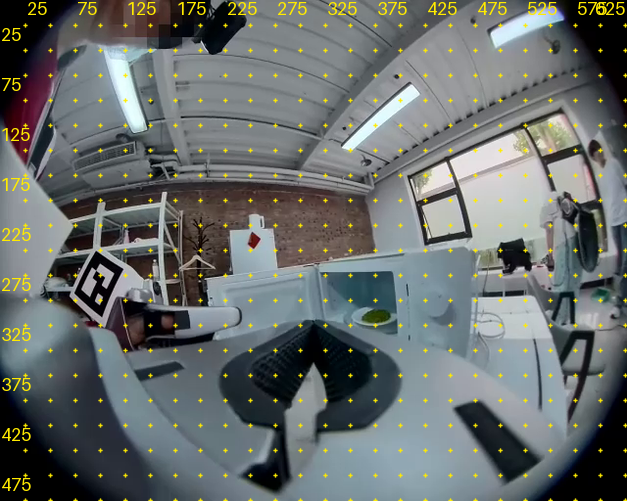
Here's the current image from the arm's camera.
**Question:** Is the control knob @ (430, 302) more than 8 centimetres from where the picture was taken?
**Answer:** yes

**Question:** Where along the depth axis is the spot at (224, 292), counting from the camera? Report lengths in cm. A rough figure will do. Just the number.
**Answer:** 36

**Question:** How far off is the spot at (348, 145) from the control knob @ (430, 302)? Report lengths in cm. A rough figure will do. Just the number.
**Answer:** 207

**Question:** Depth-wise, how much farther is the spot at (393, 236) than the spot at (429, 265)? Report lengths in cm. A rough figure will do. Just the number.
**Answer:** 276

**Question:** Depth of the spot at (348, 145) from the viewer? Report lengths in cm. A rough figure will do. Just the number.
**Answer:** 168

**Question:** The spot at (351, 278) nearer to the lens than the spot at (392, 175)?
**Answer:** yes

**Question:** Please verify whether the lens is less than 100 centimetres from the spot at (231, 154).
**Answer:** no

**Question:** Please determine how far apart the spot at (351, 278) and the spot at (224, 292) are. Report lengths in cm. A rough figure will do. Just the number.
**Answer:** 43

